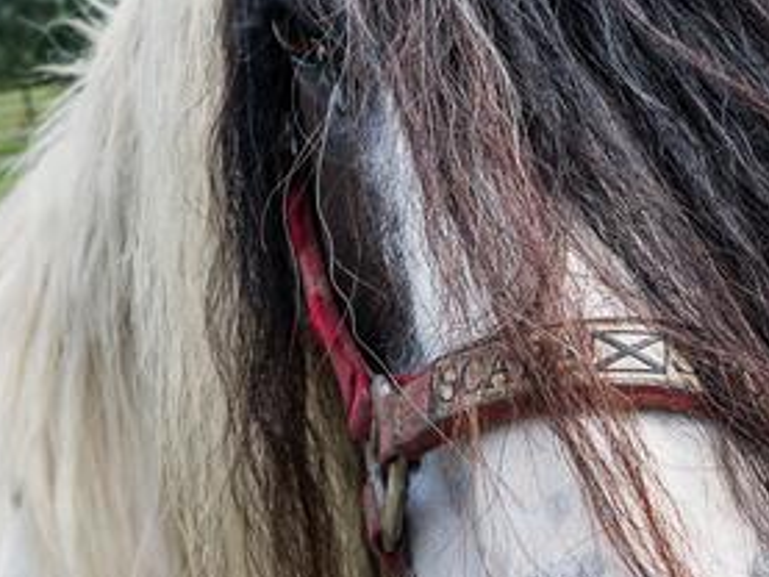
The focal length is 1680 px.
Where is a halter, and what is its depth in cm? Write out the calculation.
Position in the image: (465, 384)
Endpoints: (337, 384), (698, 389)
Apparent size = √((698 − 337)² + (389 − 384)²) = 361 px
True size ≈ 13.5 cm
Depth = focal length × true size / apparent size = 1680 × 13.5 / 361 = 62.8 cm
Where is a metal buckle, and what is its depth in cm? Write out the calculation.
Position in the image: (384, 484)
Endpoints: (378, 375), (390, 556)
Apparent size = √((390 − 378)² + (556 − 375)²) = 181 px
True size ≈ 7.3 cm
Depth = focal length × true size / apparent size = 1680 × 7.3 / 181 = 67.8 cm
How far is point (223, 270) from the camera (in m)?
0.760
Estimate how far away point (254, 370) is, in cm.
75.0
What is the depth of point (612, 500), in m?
0.588
